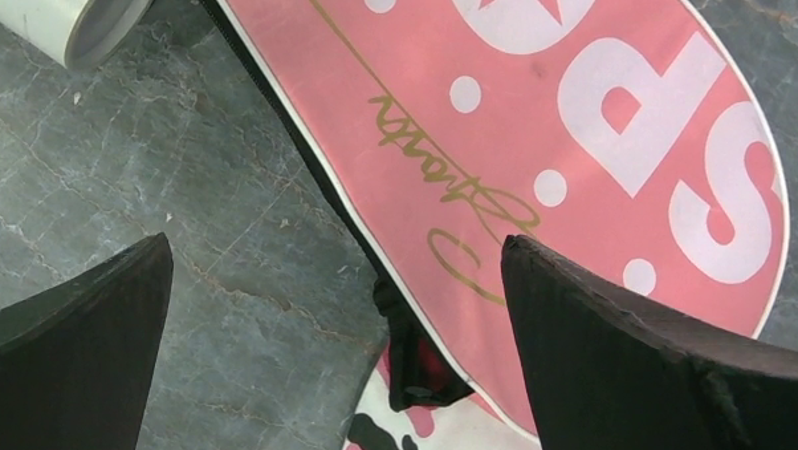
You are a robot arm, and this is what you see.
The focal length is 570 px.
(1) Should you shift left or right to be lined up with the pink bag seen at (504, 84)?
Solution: Right
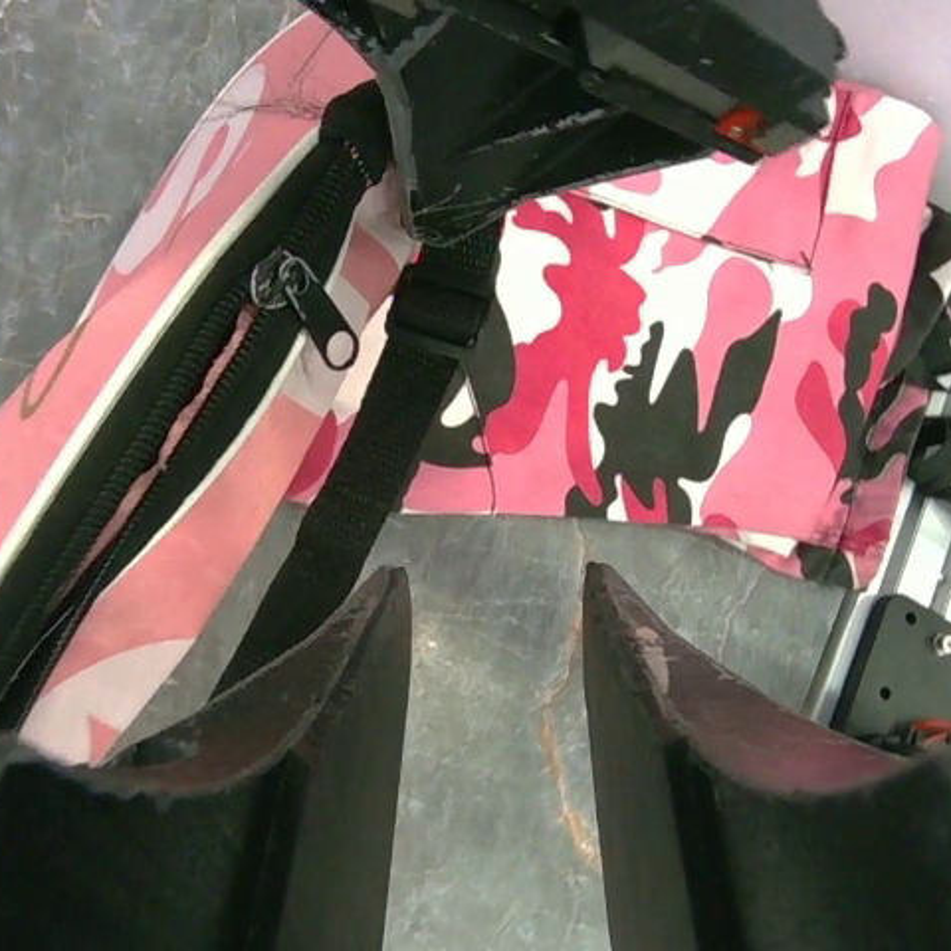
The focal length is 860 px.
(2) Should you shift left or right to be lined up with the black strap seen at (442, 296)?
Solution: Left
